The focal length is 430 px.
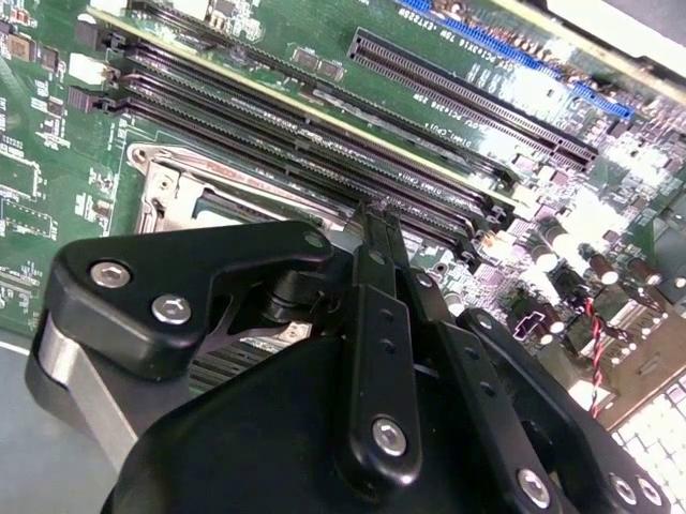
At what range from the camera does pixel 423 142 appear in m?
0.138

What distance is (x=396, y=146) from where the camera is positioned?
13.0 centimetres

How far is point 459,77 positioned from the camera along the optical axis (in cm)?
13.9

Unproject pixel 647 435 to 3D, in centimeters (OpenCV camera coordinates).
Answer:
(11.3, 6.7, 15.5)

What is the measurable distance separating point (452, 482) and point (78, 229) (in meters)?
0.176

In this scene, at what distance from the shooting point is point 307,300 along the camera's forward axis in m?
0.110

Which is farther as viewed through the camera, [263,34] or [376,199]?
[376,199]

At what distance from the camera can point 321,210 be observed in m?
0.165

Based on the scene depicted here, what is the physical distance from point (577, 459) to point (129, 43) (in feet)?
0.532

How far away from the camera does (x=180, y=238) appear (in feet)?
0.293

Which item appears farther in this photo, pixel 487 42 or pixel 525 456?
pixel 487 42

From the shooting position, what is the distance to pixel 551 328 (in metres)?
0.175

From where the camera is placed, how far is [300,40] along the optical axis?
13.6cm

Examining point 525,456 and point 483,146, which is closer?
point 525,456

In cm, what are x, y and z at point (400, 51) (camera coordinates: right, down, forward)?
(1.8, -6.4, 13.2)

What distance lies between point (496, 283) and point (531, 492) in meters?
0.124

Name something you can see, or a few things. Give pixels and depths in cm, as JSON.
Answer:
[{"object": "cover", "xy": [177, 192], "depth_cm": 16.0}]

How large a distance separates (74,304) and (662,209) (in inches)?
7.51
